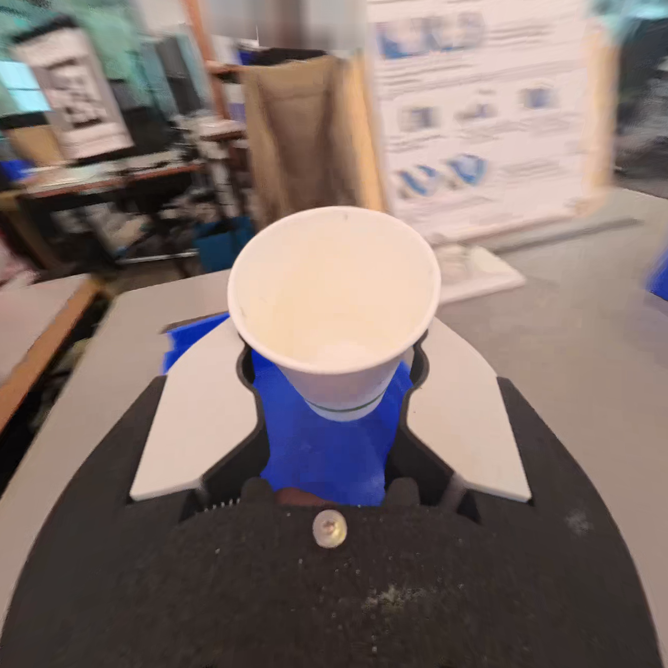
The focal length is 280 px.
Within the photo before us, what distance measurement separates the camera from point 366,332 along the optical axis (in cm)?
16.5

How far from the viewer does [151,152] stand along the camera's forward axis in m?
2.31

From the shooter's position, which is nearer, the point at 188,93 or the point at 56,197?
the point at 188,93

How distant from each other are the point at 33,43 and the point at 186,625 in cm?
134.7

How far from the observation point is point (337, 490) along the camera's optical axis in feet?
0.89

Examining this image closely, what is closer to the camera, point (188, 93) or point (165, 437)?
point (165, 437)

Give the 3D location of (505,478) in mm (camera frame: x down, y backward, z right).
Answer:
(31, -60, 37)

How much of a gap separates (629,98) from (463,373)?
3384 mm

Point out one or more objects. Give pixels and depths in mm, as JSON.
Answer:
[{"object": "white paper cup", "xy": [332, 311], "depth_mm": 164}]

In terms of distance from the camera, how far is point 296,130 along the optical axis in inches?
54.22

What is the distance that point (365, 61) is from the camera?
1.007 ft

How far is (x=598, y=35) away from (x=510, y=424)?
1.815 ft

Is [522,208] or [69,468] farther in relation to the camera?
[522,208]

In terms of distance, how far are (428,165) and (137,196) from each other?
2.43 metres

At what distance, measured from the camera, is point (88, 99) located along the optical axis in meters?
0.80

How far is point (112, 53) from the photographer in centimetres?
413.5

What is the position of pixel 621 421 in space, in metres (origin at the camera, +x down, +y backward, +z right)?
(0.091, -0.290, 0.298)

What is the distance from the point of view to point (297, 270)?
5.79 inches
